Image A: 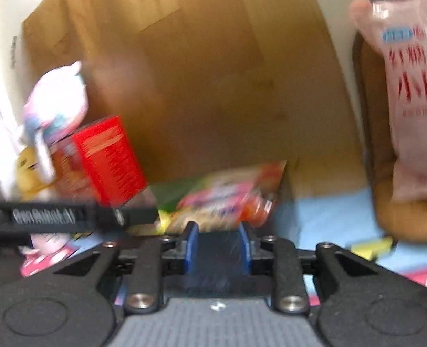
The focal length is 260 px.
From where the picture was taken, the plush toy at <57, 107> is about 388mm away.
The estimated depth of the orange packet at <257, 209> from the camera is 203mm.
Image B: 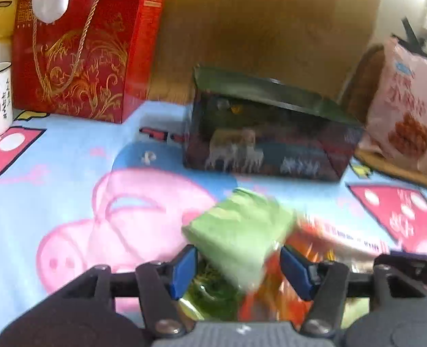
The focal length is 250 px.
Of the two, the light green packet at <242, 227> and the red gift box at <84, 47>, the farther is the red gift box.
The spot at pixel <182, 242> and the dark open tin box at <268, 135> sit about 135mm from each other.
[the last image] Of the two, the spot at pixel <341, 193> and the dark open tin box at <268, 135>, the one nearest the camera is the dark open tin box at <268, 135>.
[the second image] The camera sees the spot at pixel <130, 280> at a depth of 89mm.
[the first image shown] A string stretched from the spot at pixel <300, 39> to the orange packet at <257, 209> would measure 217mm.
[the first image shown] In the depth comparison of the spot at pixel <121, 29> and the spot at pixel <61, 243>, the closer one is the spot at pixel <121, 29>.
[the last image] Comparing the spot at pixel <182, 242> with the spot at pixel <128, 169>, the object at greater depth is the spot at pixel <128, 169>.
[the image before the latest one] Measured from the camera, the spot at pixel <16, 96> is 626mm away.
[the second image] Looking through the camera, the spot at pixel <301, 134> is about 252mm away.
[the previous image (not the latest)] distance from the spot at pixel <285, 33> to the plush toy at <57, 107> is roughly 390mm
